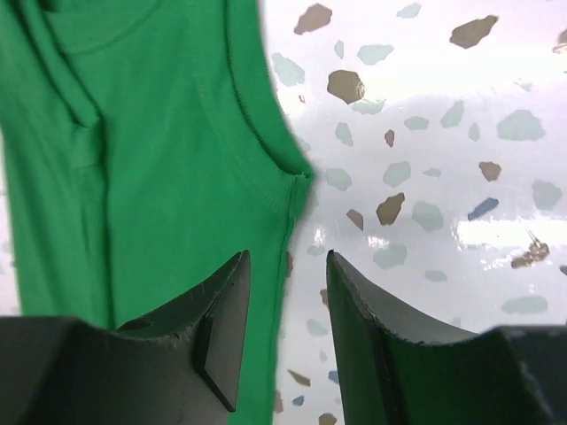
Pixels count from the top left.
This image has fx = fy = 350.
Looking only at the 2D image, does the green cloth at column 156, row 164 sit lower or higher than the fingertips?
Higher.

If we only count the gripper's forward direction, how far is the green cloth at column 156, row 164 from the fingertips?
0.09 meters.

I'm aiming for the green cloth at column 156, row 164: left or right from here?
Left.

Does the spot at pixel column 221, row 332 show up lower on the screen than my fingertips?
Yes.

